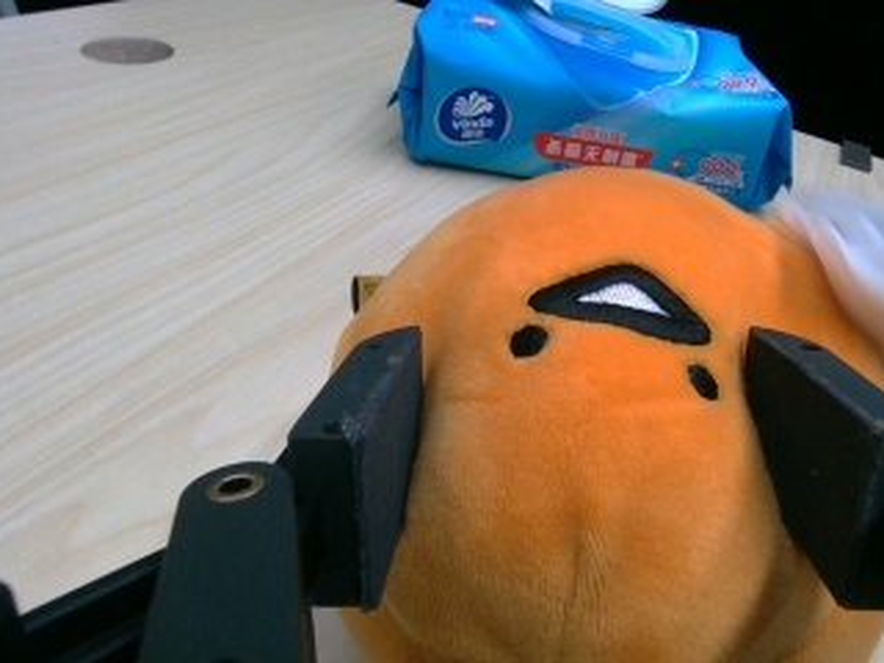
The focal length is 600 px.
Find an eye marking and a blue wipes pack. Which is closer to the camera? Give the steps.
Eye marking: pixel (617, 296), depth: about 9.2 cm
Blue wipes pack: pixel (564, 84), depth: about 28.1 cm
Comparison: 9.2 < 28.1
Answer: eye marking
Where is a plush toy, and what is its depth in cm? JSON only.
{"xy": [598, 548], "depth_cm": 7.5}
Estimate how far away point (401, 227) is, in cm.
26.7
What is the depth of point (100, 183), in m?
0.257
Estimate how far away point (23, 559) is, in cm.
14.0
